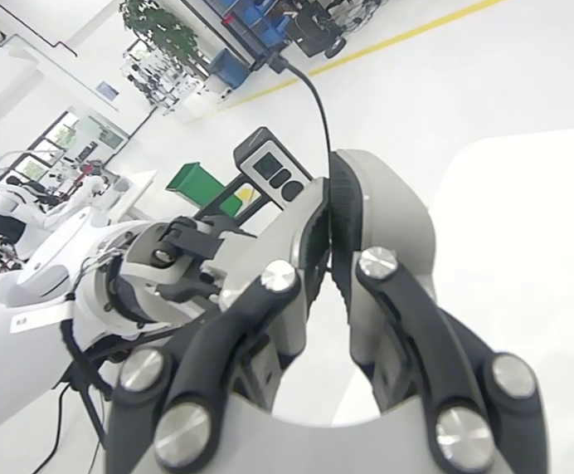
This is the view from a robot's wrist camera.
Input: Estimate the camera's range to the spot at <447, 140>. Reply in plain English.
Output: The camera sees the spot at <447, 140> at a depth of 1.57 m.
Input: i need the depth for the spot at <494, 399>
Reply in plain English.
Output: In this image, the depth of the spot at <494, 399> is roughly 0.07 m.
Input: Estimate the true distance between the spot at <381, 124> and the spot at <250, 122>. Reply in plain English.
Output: Going straight from the spot at <381, 124> to the spot at <250, 122> covers 2.00 m.
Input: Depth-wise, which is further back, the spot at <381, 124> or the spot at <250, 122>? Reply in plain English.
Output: Given the spot at <381, 124> and the spot at <250, 122>, the farther one from the lens is the spot at <250, 122>.
